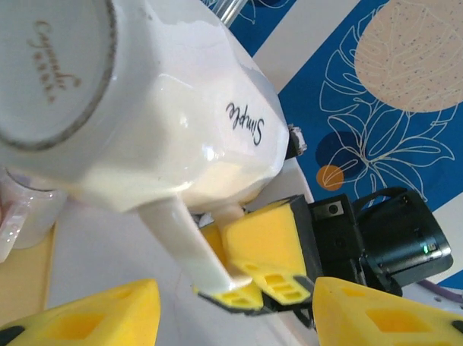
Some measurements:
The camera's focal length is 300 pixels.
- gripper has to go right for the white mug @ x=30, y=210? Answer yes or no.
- no
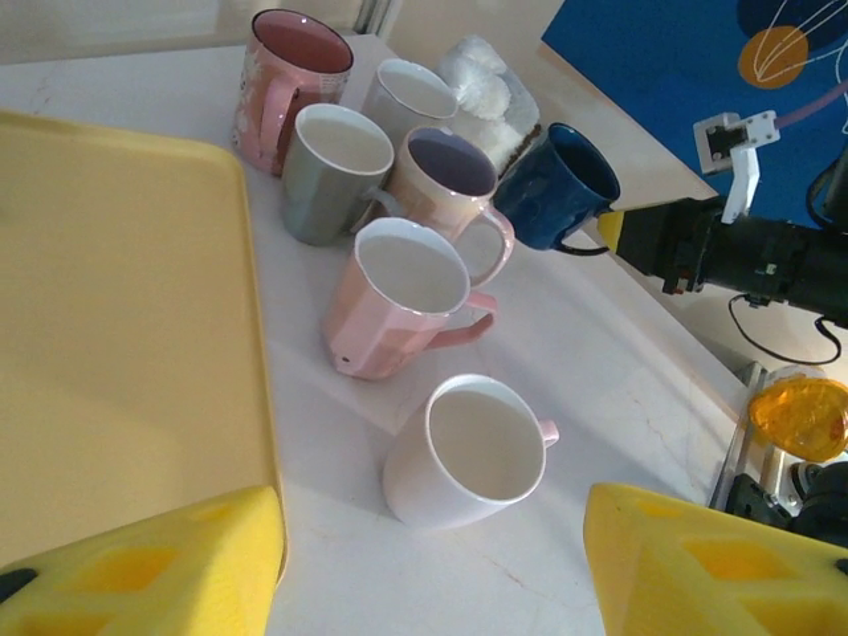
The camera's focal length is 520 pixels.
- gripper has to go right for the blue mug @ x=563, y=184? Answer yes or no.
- yes
